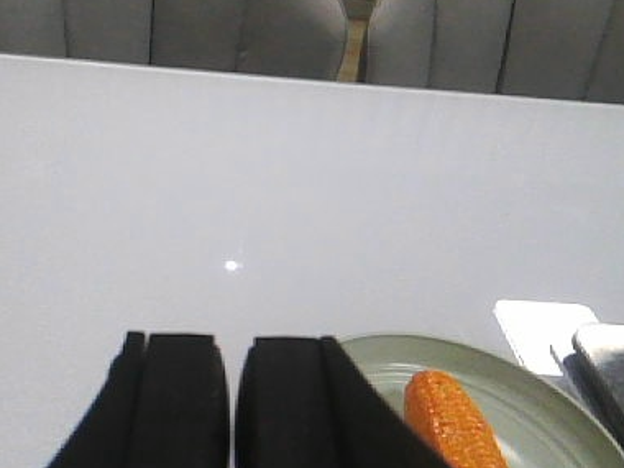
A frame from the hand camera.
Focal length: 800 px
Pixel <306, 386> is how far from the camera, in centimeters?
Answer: 10.4
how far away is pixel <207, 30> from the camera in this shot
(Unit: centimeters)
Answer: 111.7
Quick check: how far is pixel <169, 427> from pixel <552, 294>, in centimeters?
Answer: 56.5
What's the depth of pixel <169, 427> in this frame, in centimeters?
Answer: 9.0
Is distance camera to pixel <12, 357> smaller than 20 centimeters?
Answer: No.
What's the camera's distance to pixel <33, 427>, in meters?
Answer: 0.429
